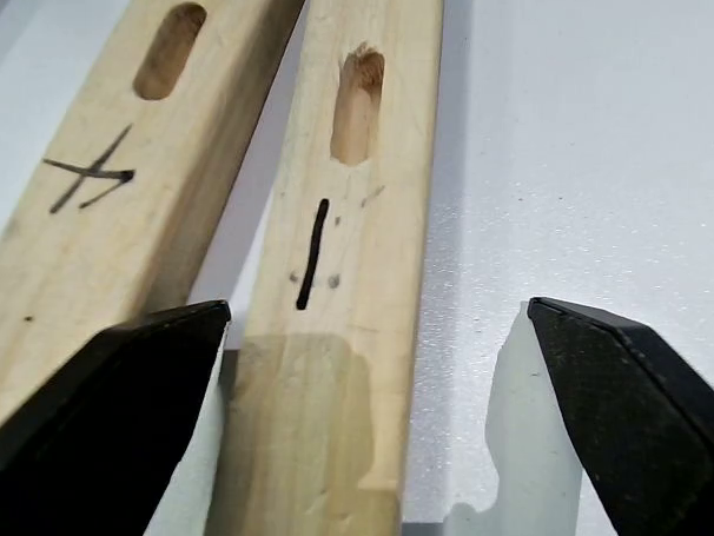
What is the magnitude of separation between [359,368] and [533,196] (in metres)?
0.081

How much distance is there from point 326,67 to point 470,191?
0.188ft

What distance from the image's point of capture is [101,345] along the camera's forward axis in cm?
6.4

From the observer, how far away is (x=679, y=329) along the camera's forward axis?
0.097 meters

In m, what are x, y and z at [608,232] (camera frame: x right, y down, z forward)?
(0.077, -0.011, 0.108)

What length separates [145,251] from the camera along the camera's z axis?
94 millimetres

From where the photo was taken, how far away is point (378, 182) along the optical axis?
0.302ft

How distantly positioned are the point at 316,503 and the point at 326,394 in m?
0.021

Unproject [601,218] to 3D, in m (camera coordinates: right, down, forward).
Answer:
(0.076, -0.015, 0.110)

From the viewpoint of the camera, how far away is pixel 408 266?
0.084 metres

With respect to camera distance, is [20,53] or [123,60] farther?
[20,53]

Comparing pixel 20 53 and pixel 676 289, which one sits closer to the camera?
pixel 676 289

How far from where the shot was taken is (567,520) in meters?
0.085

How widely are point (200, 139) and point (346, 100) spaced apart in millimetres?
43

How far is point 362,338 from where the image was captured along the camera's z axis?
79 mm

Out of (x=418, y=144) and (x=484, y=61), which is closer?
(x=418, y=144)

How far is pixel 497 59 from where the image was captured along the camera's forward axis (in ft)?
0.431

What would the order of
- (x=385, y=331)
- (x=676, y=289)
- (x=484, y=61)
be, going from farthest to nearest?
(x=484, y=61) > (x=676, y=289) > (x=385, y=331)

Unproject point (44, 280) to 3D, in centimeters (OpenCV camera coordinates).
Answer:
(-7.9, 0.3, 9.4)

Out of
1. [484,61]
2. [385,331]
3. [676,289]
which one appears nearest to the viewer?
[385,331]

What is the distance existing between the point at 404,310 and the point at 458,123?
0.258 ft

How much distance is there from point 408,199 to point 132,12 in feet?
0.386

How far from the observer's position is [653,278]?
102 millimetres
